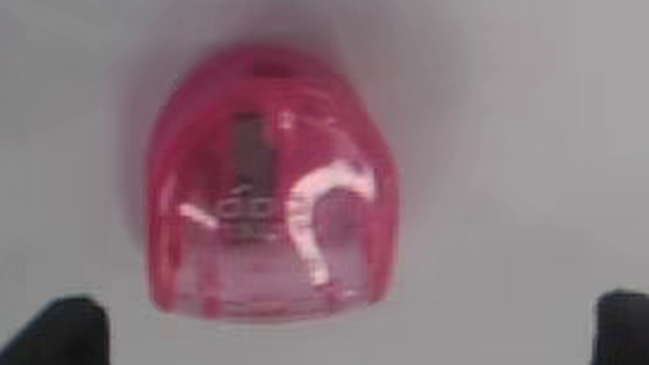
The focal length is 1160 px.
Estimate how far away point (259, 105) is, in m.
0.161
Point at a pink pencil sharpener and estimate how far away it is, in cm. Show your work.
Pixel: (268, 169)
Edge pixels: (272, 46), (272, 321)
Apparent span = 321 - 46 = 275 px
Real span ≈ 4.0 cm
Distance from the camera = focal length · real span / apparent span = 1160 · 4.0 / 275 = 16.9 cm
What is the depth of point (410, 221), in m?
0.188
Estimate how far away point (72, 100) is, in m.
0.170
